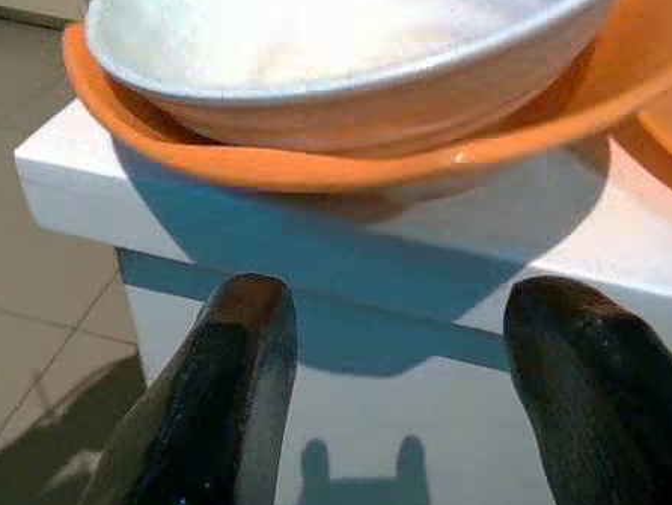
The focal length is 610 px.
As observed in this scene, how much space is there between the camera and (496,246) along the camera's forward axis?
0.631ft

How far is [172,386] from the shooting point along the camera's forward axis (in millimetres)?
70

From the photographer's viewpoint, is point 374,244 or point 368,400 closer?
point 374,244

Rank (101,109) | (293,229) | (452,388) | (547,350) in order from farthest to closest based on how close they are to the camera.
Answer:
(452,388) > (293,229) > (101,109) > (547,350)

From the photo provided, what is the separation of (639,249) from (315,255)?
10.7 centimetres

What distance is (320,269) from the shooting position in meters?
0.212

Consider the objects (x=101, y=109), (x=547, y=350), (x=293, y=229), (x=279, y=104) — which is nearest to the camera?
(x=547, y=350)

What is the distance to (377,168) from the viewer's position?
0.433ft

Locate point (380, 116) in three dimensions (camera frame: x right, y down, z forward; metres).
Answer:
(0.009, -0.029, 0.129)

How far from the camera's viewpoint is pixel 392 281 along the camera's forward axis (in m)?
0.208

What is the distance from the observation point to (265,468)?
7.6 centimetres

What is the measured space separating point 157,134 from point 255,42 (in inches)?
3.01

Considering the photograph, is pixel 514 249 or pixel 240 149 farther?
pixel 514 249

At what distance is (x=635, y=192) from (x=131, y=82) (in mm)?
175

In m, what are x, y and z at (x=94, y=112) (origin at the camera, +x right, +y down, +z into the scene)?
(-0.068, -0.039, 0.173)

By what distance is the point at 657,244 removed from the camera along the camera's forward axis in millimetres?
198

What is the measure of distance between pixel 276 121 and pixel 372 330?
0.432ft

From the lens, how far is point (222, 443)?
0.064 m

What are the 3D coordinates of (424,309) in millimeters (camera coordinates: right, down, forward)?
(31, 20, 213)

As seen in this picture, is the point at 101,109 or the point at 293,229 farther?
the point at 293,229

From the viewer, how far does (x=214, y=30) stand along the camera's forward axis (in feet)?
0.730

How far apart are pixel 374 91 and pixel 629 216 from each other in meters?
0.131

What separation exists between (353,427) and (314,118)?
0.689ft
